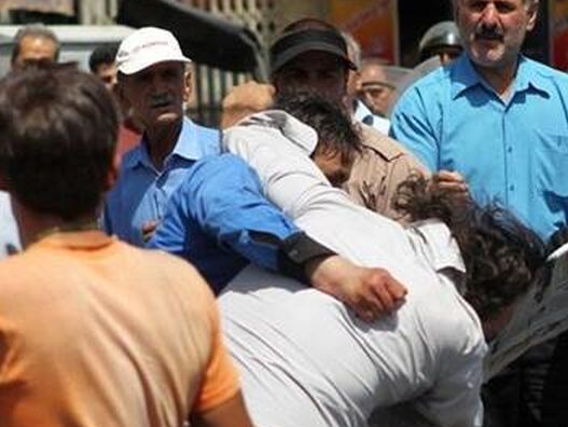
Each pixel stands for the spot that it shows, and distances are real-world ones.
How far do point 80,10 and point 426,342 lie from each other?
13162mm

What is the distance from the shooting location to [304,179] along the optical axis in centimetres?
506

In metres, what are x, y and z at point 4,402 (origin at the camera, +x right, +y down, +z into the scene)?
(-0.44, 0.30, 3.77)

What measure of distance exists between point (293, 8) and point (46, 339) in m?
13.9

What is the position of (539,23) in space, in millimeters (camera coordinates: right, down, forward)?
(1789, -1331, 16848)

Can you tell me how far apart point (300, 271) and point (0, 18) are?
13.1 metres

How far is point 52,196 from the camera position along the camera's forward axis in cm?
383

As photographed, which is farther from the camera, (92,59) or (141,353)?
(92,59)

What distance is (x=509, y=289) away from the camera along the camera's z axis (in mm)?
5188

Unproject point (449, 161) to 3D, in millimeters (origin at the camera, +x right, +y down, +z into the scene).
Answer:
(478, -150, 6918)

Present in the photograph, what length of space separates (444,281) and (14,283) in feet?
4.43

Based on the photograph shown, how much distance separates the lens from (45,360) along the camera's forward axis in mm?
3732

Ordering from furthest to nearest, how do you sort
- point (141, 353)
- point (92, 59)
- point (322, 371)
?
1. point (92, 59)
2. point (322, 371)
3. point (141, 353)

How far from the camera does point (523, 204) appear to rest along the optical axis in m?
6.84

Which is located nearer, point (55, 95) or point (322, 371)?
point (55, 95)

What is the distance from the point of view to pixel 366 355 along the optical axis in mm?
4702

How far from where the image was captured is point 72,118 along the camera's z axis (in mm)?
3832

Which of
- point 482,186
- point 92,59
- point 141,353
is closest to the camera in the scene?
point 141,353

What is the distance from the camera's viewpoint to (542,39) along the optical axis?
17.1 meters

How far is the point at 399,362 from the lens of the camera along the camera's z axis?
4743 mm

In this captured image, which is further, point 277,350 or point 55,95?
point 277,350

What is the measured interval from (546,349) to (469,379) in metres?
1.89

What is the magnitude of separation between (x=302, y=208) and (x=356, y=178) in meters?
1.36
